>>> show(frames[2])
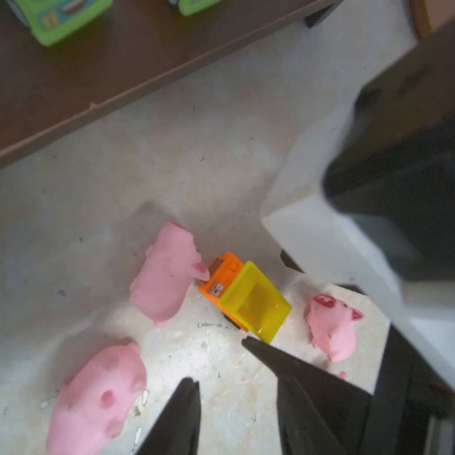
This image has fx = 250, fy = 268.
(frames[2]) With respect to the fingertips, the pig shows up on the left side of the frame.
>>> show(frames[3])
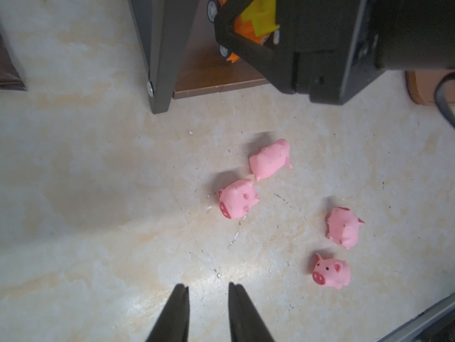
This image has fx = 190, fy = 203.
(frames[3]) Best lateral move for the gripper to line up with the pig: right.
